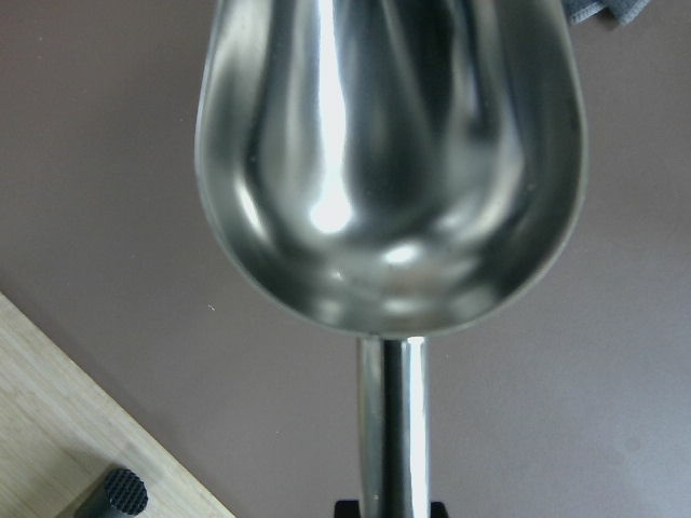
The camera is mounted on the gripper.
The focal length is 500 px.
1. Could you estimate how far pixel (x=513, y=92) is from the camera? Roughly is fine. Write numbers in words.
One hundred twenty-six millimetres.
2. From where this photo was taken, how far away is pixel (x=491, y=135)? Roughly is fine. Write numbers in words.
One hundred seventeen millimetres.
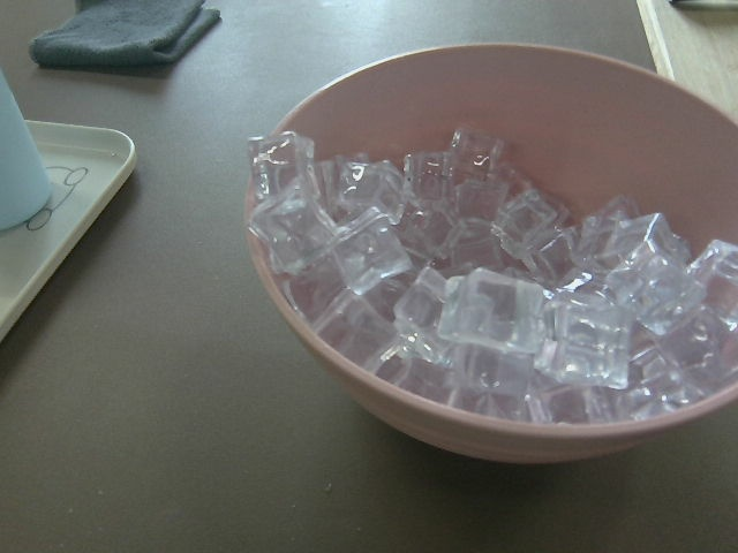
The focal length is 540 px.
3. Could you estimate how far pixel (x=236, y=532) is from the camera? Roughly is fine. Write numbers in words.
Two hundred fifteen millimetres.
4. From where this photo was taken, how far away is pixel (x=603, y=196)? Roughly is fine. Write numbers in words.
Two hundred sixty-six millimetres.
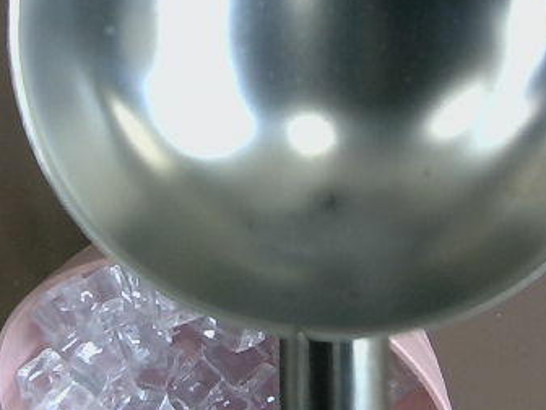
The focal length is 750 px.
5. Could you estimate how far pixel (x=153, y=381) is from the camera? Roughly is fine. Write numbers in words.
Three hundred forty-seven millimetres.
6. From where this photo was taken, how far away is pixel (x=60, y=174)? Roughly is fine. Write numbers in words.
One hundred sixteen millimetres.
